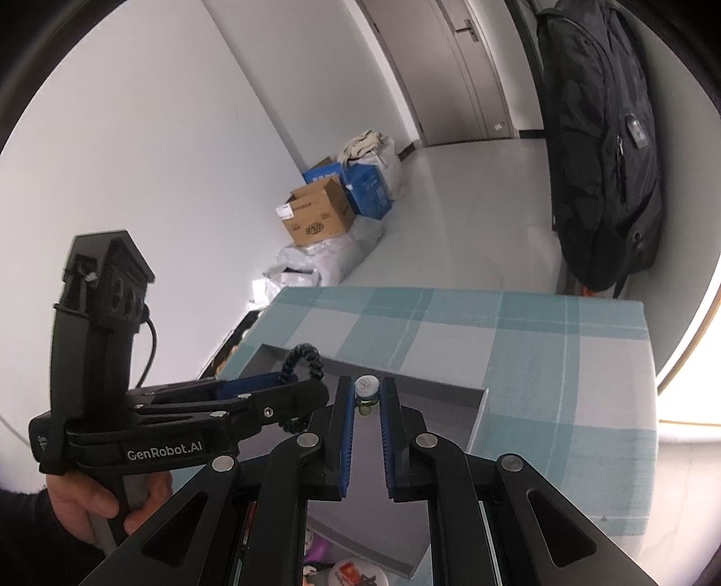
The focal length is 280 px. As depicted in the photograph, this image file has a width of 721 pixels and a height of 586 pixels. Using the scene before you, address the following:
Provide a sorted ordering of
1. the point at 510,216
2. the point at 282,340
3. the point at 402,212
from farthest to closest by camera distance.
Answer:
the point at 402,212 > the point at 510,216 > the point at 282,340

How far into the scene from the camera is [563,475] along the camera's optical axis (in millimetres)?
115

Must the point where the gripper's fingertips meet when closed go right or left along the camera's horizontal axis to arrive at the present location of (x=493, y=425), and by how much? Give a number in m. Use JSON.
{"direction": "right", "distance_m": 0.083}

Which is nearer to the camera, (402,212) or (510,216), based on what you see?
(510,216)

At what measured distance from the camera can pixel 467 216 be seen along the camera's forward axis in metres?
1.124

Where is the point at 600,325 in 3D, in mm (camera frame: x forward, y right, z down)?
(166, 188, 9)

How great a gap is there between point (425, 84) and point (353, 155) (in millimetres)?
1273

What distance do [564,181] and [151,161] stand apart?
1.181m

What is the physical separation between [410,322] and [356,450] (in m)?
0.128

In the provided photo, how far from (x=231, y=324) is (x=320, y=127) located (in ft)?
3.832

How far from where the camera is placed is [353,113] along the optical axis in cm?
149.4

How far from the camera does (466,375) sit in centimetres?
19.9

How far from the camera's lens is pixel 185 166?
781 millimetres

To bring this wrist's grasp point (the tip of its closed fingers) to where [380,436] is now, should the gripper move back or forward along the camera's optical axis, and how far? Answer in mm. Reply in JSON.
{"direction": "forward", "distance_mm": 59}

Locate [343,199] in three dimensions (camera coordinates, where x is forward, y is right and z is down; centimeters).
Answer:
(113.6, -10.6, -49.4)

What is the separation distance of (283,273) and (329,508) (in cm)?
107.6

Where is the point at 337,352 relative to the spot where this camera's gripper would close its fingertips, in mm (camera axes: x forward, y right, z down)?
(141, -31, 1)

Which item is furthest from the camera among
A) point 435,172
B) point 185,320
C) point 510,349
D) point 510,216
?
point 435,172

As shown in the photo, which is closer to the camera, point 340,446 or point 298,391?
point 340,446

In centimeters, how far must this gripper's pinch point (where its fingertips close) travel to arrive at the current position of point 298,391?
3.9

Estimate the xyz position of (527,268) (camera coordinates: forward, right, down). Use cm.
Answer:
(78.9, 52.1, -14.7)

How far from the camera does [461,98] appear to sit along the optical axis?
1640 millimetres

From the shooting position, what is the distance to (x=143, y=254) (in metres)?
0.727

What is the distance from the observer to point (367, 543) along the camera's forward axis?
0.436 feet

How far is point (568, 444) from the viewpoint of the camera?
12.7 centimetres

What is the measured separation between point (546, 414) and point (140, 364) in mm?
1139

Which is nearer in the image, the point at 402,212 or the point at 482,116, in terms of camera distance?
the point at 402,212
